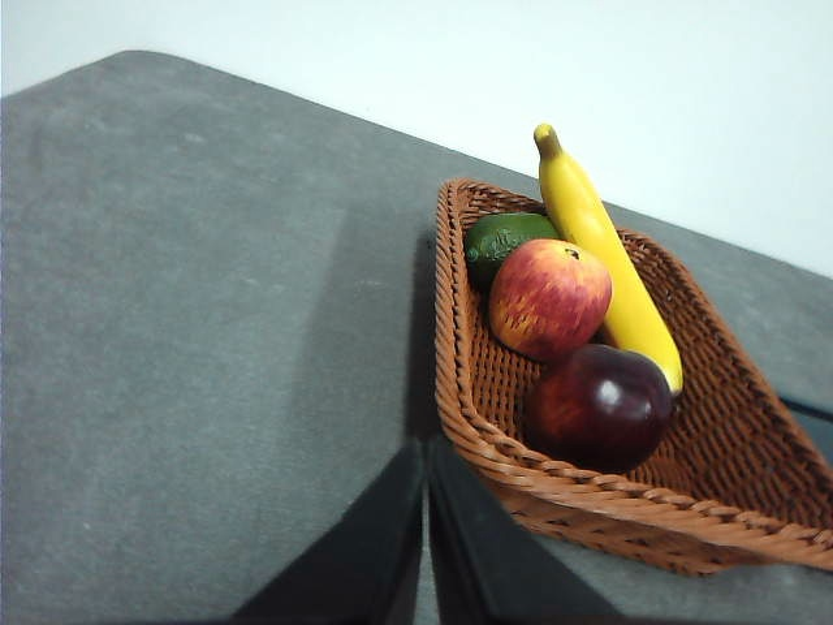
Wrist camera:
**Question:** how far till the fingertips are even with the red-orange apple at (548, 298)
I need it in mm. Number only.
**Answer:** 209

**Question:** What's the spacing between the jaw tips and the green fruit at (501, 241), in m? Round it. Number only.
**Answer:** 0.28

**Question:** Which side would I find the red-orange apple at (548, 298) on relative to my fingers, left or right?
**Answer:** right

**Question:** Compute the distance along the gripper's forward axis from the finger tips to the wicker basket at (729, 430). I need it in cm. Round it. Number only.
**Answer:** 18

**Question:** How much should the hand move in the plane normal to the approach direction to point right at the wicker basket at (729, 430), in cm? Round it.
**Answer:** 16 right; 10 down

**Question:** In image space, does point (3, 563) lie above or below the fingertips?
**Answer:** below

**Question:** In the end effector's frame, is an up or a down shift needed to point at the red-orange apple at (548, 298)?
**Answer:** down

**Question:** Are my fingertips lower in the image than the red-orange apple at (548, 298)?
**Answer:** yes

